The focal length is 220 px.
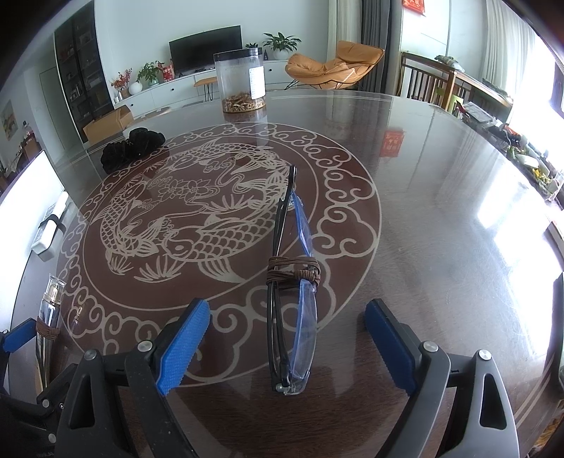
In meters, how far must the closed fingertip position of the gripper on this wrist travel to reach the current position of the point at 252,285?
0.024

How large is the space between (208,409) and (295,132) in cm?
30.1

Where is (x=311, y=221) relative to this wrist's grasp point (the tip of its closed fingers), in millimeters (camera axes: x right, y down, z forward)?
(19, -53, 37)

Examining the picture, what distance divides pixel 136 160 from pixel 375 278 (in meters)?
0.343

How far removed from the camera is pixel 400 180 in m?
0.200

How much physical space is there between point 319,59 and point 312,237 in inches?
116.59

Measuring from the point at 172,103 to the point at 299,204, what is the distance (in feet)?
9.581

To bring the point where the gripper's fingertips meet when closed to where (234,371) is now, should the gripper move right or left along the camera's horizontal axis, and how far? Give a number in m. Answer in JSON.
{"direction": "left", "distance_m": 0.029}

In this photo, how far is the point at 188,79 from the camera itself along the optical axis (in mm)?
1867

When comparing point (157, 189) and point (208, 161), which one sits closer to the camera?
point (157, 189)

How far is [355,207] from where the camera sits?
17.4 centimetres

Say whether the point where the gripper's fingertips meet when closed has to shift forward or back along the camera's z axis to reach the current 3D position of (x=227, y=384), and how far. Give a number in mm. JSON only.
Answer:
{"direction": "back", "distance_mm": 32}

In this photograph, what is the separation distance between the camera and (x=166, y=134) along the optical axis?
30.3 cm

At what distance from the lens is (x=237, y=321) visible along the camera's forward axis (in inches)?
4.71

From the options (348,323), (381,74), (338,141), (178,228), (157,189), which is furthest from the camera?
(381,74)

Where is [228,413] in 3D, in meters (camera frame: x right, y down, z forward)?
(-0.030, 0.091, 0.086)

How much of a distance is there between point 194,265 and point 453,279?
7.63 inches

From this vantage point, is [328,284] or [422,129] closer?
[328,284]

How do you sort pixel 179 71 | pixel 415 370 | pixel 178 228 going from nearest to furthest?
pixel 415 370, pixel 178 228, pixel 179 71

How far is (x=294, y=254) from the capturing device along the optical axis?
14.8cm

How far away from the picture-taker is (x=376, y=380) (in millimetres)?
94

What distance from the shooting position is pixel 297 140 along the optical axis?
0.250 m

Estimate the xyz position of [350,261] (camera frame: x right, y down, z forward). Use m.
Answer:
(0.044, 0.013, 0.143)

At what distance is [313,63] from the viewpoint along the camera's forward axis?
1550mm

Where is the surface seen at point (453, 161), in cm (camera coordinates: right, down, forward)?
(25.1, -12.1, 23.7)

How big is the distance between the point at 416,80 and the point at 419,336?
8.020 ft

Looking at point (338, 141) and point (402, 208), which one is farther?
point (338, 141)
